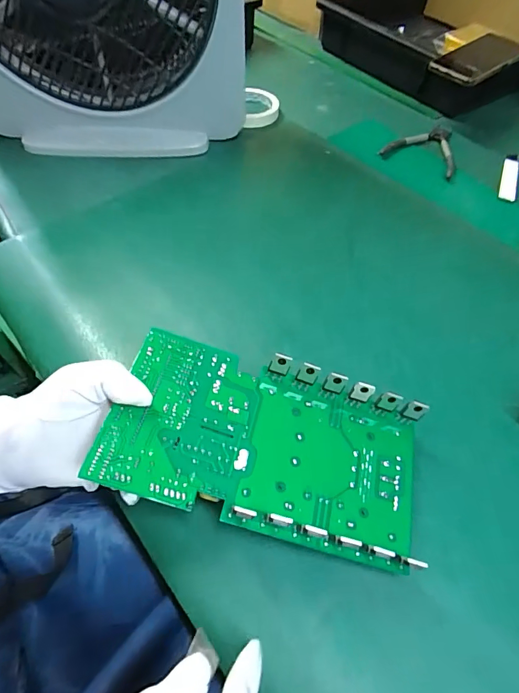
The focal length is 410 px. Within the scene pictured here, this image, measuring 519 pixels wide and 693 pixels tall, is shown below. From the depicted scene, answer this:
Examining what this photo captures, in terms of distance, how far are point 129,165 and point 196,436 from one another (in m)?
0.459

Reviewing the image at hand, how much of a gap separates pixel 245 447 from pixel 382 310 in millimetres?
234

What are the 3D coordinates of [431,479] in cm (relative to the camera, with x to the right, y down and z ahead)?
(14.3, 11.1, 33.6)

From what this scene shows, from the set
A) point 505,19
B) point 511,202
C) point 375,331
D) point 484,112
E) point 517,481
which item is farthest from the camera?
point 505,19

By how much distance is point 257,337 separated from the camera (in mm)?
455

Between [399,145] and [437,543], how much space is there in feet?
1.867

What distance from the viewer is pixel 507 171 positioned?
604mm

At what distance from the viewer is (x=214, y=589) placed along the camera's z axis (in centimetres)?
28.4

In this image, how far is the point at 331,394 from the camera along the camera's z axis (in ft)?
1.112

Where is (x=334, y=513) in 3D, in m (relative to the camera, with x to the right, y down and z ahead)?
(0.054, 0.119, 0.289)

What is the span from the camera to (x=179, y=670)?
0.712 feet

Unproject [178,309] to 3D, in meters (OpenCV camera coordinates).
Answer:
(-0.092, -0.041, 0.472)

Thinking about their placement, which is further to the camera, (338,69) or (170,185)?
(338,69)

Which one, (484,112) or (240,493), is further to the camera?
(484,112)

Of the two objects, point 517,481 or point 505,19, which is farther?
point 505,19

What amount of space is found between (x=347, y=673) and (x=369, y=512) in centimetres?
10.0

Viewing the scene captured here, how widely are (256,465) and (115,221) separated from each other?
1.214 ft

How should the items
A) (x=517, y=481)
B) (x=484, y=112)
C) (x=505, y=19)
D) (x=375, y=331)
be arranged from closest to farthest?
1. (x=517, y=481)
2. (x=375, y=331)
3. (x=484, y=112)
4. (x=505, y=19)

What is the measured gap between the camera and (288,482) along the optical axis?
29.3 cm

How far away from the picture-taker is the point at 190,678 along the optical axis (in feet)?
0.709

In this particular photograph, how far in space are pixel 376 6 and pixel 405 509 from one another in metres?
1.052

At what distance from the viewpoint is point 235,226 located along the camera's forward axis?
51.7cm

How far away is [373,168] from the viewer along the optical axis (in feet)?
1.995
